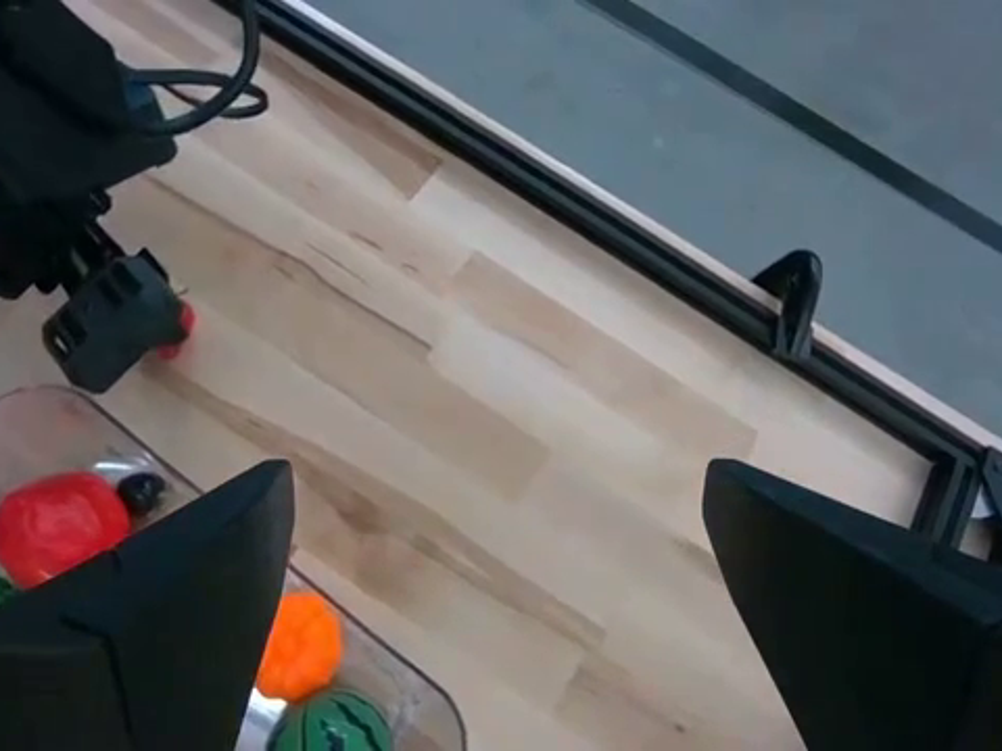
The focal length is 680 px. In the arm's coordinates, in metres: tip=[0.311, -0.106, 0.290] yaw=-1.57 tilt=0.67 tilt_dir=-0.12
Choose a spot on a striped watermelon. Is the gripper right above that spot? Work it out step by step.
Striped watermelon: at (335, 722)
Spot straight below the gripper: (426, 560)
Gap right in the image: about -0.045 m
Gap up in the image: about -0.076 m
Image right, in the arm's axes = (cos(yaw), sin(yaw)) = (cos(-1.57), sin(-1.57)) = (0.001, -1.000)
Image up, in the arm's axes = (-sin(yaw), cos(yaw)) = (1.000, 0.001)
Move = gap right * image right + gap up * image up = -0.045 * (0.001, -1.000) + (-0.076) * (1.000, 0.001) = (-0.076, 0.045) m
Goal = tip + move = (0.311, -0.106) + (-0.076, 0.045) = (0.235, -0.061) m
Length of the move = sqrt((-0.076)^2 + 0.045^2) = 0.088 m
Lined up (within 0.02 m)? 0.088 >= 0.02, so no
